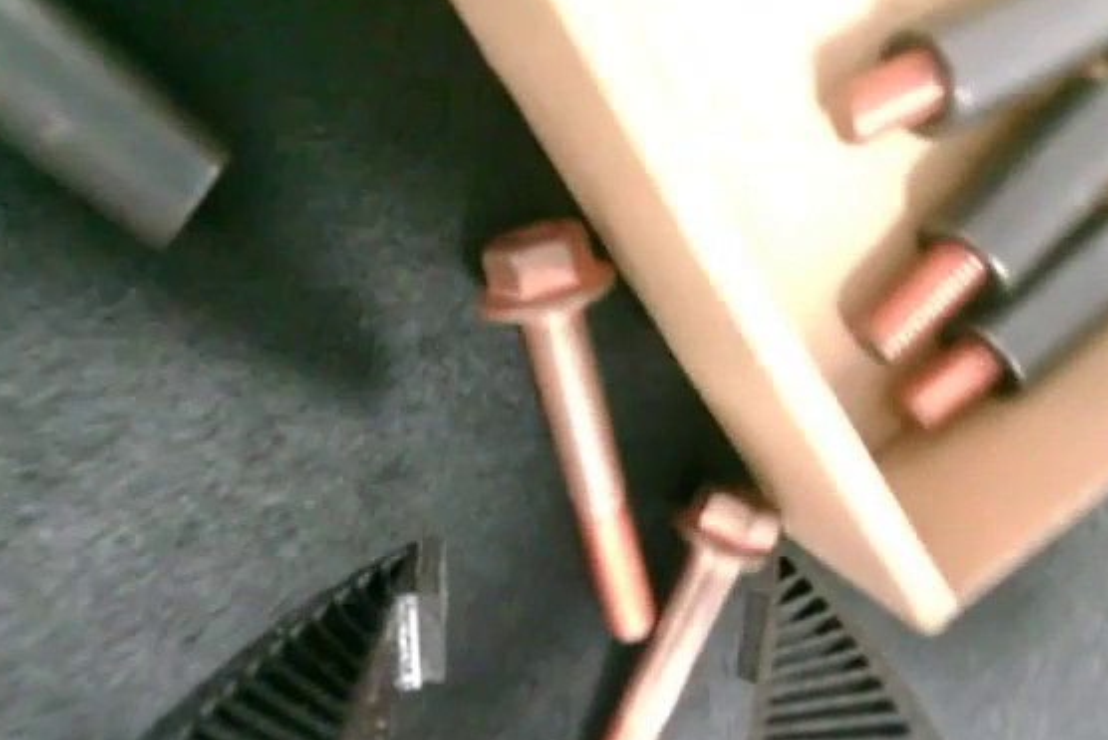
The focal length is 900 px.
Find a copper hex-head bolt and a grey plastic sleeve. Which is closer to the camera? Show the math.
Copper hex-head bolt: pixel (543, 272), depth ~ 12.8 cm
Grey plastic sleeve: pixel (6, 50), depth ~ 10.4 cm
Compare the depths: 10.4 < 12.8
Closer to the camera: grey plastic sleeve
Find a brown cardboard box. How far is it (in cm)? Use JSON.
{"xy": [714, 130], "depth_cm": 13.9}
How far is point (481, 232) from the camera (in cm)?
13.9
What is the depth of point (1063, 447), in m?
0.141
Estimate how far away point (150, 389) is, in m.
0.133
